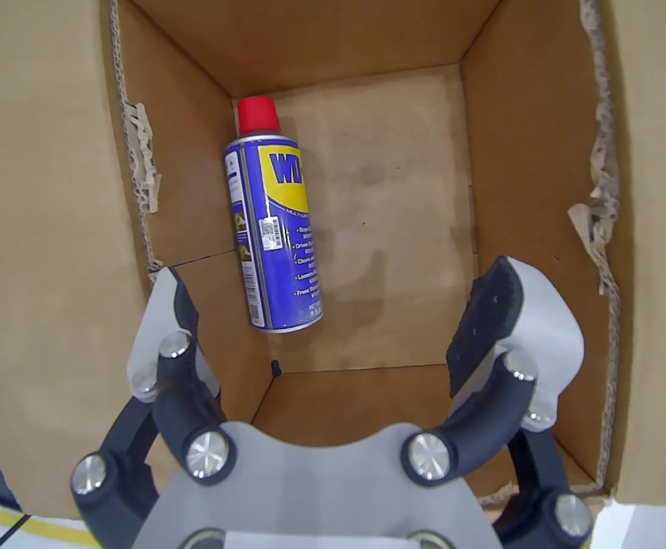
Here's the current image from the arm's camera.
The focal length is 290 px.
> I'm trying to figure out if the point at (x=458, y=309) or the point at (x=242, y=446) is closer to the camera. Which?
the point at (x=242, y=446)
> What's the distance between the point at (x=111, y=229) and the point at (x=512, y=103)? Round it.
25cm
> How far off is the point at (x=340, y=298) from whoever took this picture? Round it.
29cm
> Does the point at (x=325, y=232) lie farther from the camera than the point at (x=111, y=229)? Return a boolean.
true
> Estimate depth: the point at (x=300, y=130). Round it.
27cm
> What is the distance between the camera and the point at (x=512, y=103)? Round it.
18cm
